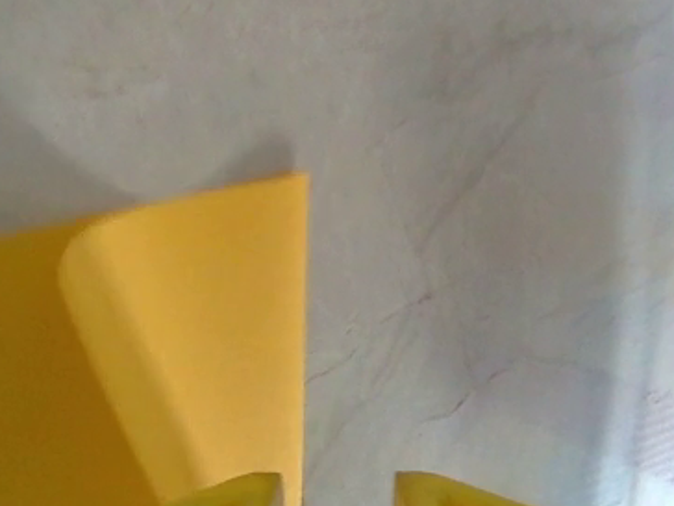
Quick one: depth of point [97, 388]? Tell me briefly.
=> In camera coordinates, point [97, 388] has a depth of 13.9cm.
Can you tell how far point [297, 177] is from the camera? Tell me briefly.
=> From the lens, point [297, 177] is about 16.7cm away.
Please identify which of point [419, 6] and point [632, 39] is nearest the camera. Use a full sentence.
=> Of point [419, 6] and point [632, 39], the lower depth value goes to point [419, 6].
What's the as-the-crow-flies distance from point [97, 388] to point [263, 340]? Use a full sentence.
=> The direct distance between point [97, 388] and point [263, 340] works out to 4.4cm.
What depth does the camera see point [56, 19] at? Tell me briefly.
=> The scene depth at point [56, 19] is 11.6cm.
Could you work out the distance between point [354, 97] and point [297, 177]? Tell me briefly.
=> Point [297, 177] lies at a distance from point [354, 97] of about 2.6cm.
